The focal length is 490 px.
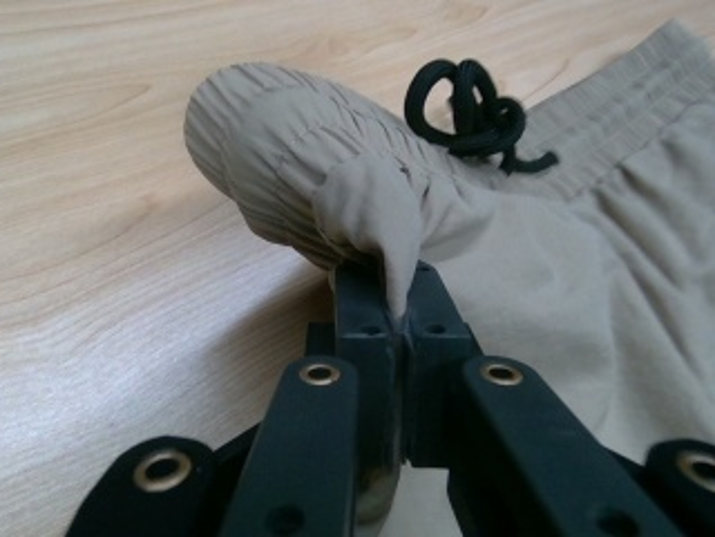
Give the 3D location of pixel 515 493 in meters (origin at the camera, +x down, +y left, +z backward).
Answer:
(0.025, -0.018, -0.056)

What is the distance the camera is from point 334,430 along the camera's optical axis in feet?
0.197

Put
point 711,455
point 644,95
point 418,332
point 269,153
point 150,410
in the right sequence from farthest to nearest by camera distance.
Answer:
point 644,95 > point 150,410 > point 269,153 > point 418,332 > point 711,455

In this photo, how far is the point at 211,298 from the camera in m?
0.172

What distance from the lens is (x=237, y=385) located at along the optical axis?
6.23 inches

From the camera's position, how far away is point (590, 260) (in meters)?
0.220

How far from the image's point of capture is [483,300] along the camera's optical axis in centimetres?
18.9

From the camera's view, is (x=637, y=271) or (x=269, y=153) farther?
(x=637, y=271)

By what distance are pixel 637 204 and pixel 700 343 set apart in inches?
2.96

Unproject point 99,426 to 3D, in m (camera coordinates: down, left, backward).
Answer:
(0.047, 0.078, -0.141)

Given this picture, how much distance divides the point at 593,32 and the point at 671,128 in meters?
0.102

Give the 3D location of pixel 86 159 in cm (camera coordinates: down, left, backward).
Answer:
(-4.3, 10.9, -18.8)

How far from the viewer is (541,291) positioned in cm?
20.0

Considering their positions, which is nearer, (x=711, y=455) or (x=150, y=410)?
(x=711, y=455)

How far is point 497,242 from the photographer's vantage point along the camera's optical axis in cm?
20.8

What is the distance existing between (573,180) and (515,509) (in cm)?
22.7

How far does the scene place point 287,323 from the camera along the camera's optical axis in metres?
0.174

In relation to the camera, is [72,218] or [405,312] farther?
[72,218]

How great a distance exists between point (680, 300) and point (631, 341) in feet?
0.117

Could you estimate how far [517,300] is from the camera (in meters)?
0.194

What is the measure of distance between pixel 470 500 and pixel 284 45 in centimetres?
24.5

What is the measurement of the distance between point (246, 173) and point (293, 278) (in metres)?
0.079

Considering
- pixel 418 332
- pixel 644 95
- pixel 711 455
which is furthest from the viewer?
pixel 644 95
